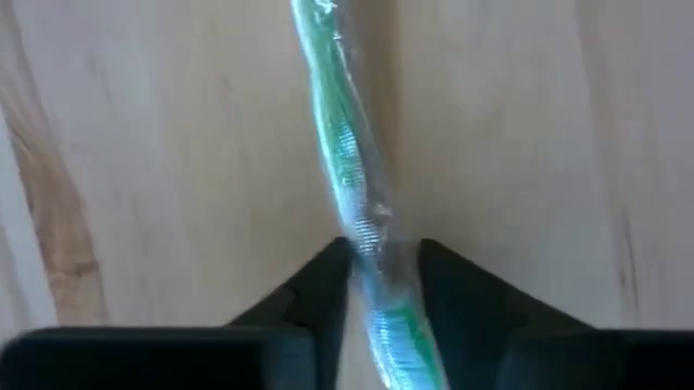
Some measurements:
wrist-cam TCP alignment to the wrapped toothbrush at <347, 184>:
Left: 11 mm / up: 27 mm
